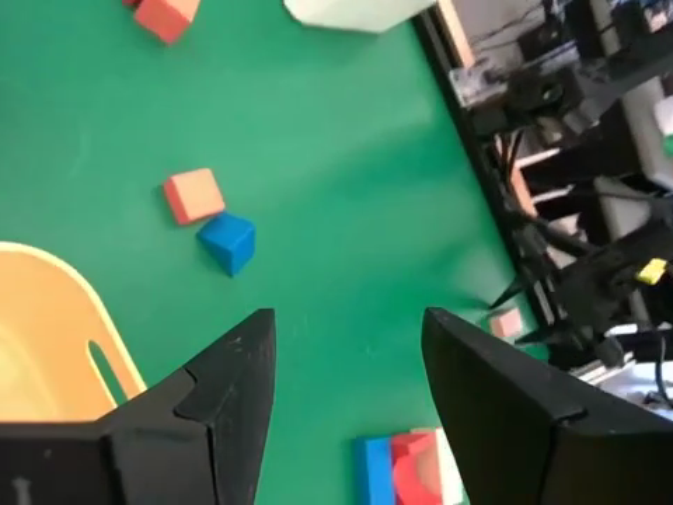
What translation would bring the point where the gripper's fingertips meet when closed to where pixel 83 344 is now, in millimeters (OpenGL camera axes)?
(-107, -18, -70)

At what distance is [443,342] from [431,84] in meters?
0.580

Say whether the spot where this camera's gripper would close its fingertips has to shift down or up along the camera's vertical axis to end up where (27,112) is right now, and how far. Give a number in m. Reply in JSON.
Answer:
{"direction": "up", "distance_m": 0.097}

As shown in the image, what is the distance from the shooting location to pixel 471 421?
83mm

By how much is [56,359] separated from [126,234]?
89 millimetres

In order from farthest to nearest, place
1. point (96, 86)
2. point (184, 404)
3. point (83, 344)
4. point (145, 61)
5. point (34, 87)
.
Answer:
point (145, 61), point (96, 86), point (34, 87), point (83, 344), point (184, 404)

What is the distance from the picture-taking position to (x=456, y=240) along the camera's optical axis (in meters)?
0.563

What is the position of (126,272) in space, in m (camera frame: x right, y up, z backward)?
(-0.123, -0.012, -0.258)

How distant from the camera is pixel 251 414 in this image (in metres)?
0.078

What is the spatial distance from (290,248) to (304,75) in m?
0.176

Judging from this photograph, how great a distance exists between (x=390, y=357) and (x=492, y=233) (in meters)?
0.304

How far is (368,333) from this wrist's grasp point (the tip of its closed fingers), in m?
0.300

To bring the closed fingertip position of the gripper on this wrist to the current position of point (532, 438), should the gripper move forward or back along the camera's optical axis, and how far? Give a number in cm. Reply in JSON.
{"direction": "back", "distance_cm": 4.5}

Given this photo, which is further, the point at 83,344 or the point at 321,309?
the point at 321,309

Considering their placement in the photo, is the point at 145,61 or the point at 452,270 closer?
the point at 145,61

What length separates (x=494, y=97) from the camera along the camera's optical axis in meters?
0.627

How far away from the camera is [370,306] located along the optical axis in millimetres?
416

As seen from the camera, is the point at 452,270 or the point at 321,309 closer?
the point at 321,309

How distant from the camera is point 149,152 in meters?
0.288

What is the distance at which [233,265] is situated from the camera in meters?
0.303

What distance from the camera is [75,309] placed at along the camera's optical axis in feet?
0.560

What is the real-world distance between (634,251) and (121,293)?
0.484 meters

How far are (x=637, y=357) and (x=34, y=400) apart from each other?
0.674 metres

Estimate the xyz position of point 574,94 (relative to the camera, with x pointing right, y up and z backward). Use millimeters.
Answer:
(275, 183, -546)

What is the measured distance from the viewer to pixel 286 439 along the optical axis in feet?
1.028

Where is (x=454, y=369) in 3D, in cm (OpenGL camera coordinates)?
(2.2, -2.2, -8.8)

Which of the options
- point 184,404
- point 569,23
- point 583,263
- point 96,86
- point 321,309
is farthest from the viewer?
point 569,23
